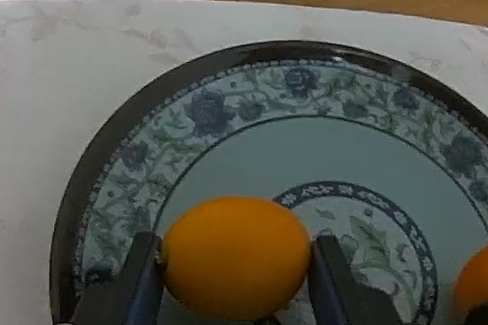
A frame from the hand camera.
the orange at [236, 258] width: 3.5 centimeters
